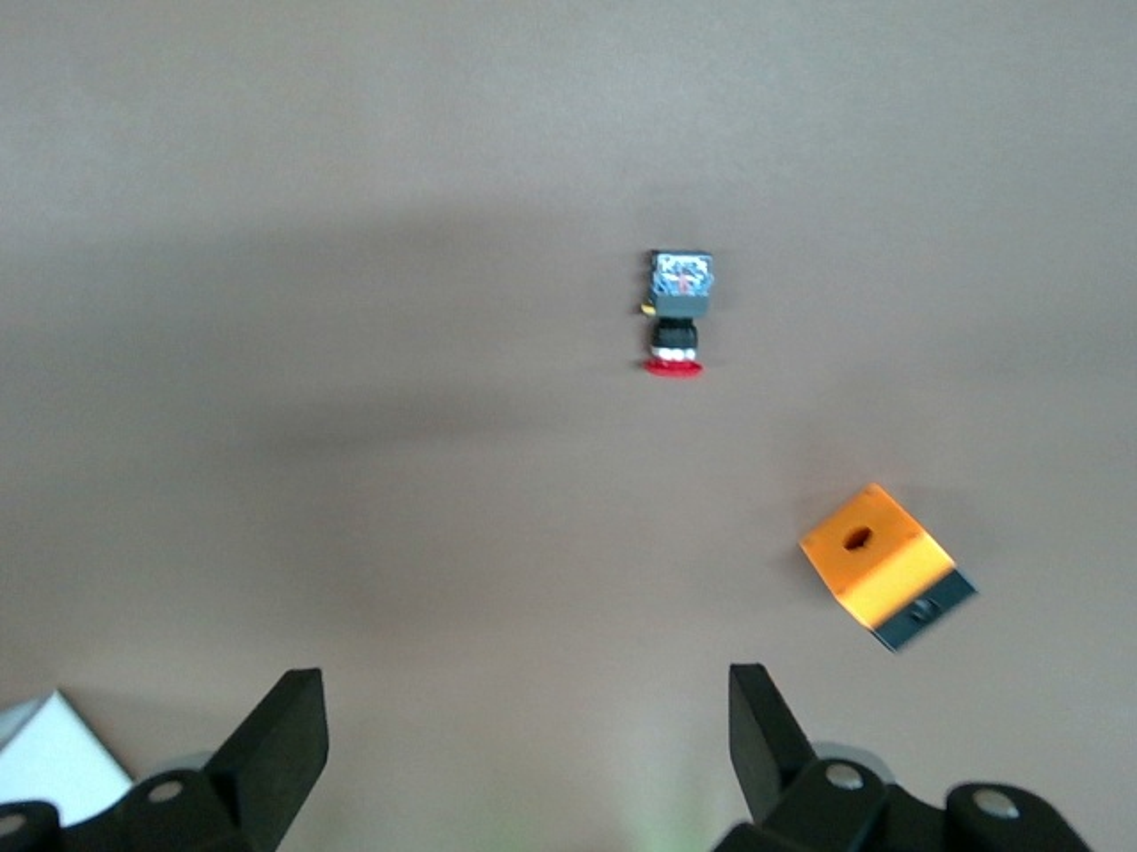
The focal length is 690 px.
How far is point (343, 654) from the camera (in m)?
0.531
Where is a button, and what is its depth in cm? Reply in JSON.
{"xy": [679, 311], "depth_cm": 42.3}
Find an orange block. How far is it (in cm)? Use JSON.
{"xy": [885, 565], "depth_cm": 43.7}
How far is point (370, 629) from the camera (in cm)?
52.4
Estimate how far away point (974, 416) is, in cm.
47.9
